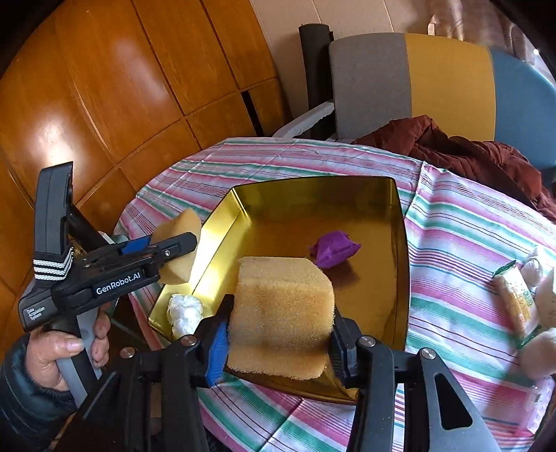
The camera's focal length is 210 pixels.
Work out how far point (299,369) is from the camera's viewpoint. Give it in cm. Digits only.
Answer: 9.1
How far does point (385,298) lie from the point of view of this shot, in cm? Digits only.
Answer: 21.0
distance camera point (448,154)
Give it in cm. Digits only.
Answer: 37.0
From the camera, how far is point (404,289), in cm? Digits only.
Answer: 16.7
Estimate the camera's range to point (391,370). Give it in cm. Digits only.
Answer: 5.6
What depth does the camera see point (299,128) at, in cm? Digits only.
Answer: 72.4
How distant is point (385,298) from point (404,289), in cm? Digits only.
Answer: 4.8
